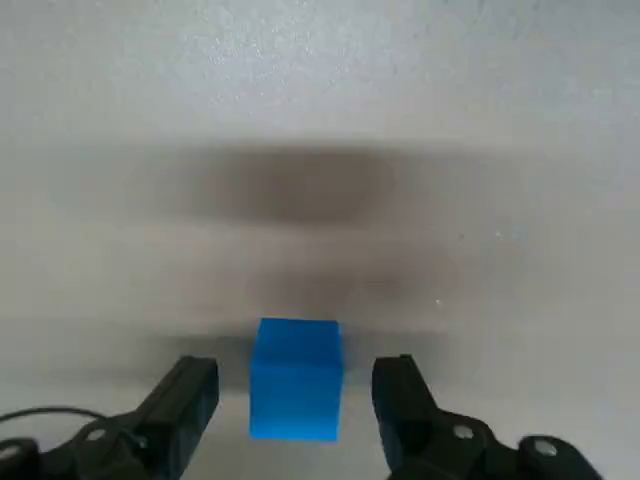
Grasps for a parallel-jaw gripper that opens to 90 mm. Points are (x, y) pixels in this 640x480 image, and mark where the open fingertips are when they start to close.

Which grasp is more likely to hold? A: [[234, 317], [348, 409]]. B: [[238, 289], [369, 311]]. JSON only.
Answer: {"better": "A", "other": "slips"}

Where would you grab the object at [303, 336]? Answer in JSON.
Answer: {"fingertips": [[230, 359], [360, 366]]}

